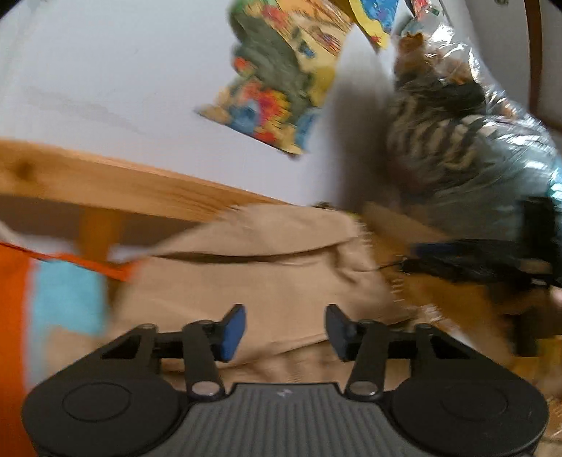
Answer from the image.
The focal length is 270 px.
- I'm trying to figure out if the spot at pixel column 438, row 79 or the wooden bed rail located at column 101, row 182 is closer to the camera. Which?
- The wooden bed rail located at column 101, row 182.
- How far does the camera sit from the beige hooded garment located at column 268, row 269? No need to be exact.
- Approximately 26 cm.
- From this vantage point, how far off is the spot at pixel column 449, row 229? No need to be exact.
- Approximately 48 cm.
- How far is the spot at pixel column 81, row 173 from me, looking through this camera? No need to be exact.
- Approximately 22 cm.
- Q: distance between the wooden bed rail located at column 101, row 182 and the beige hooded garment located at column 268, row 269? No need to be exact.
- Approximately 21 cm.
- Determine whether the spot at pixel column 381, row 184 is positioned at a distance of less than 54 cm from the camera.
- No.
